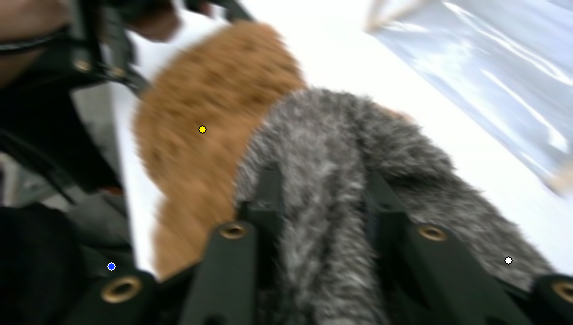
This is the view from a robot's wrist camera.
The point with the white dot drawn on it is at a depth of 0.083 metres.
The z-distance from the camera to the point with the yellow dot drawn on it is 0.171 metres.
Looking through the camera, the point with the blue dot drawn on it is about 0.324 metres away.
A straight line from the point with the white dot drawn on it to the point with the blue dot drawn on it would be 0.363 metres long.
